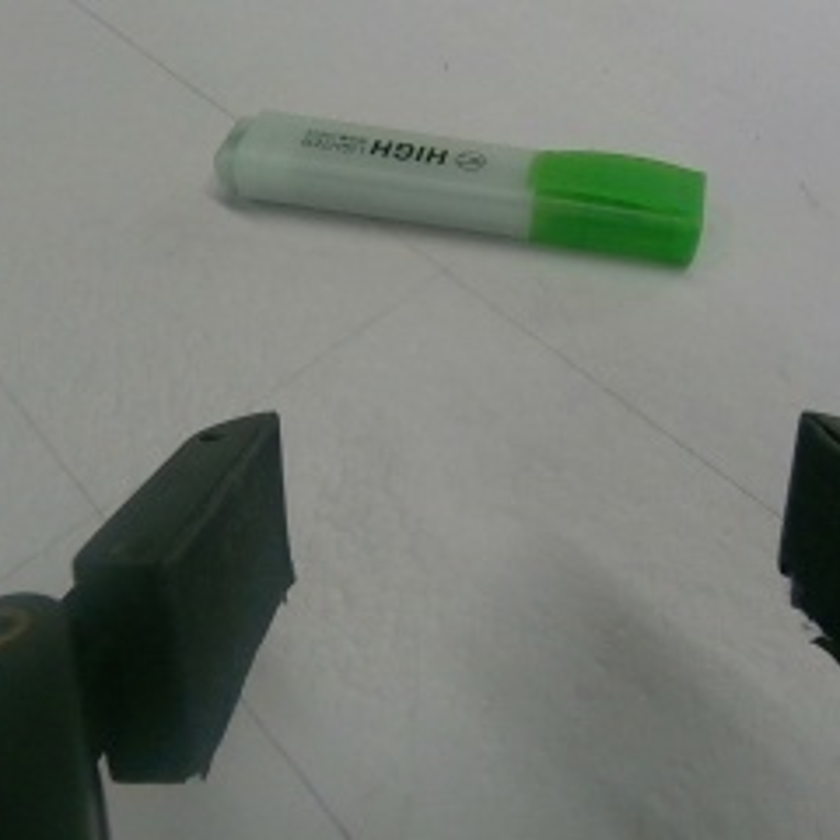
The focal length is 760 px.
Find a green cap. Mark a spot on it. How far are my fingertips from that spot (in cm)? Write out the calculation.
Where the fingertips would meet: at (527, 463), depth ≈ 11.2 cm
Green cap: at (621, 204), depth ≈ 17.6 cm
Ahead = object depth - fingertip depth = 17.6 - 11.2 = 6.4 cm
Right of the fingertips ≈ 2.7 cm
Down from the fingertips ≈ -5.6 cm
Total distance = √(ahead² + right² + down²) = √(6.4² + 2.7² + (-5.6)²) = 8.9 cm
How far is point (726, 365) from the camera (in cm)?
16.7
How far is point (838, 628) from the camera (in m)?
0.09
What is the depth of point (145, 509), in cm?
7.4
